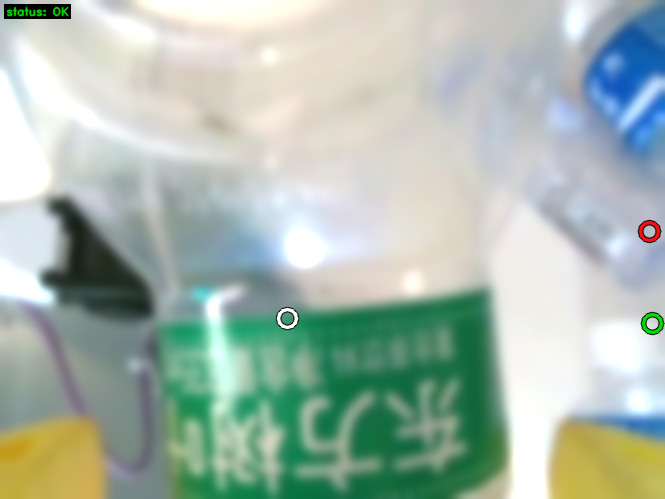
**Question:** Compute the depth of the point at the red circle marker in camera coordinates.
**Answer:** 29.1 cm.

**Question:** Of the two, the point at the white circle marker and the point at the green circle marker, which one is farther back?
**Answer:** The point at the green circle marker.

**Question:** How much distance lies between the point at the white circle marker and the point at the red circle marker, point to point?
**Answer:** 25.9 cm.

